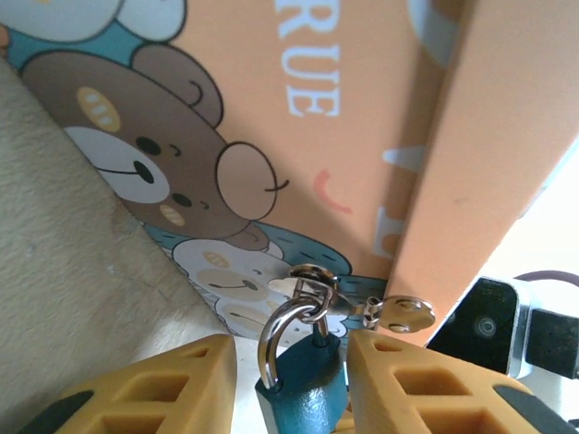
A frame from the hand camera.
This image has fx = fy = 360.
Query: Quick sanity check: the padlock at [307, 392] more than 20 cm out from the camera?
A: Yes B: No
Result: B
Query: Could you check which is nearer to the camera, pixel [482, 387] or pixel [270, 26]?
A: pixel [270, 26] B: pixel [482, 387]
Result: A
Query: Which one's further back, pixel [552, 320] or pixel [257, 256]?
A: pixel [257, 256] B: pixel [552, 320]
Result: B
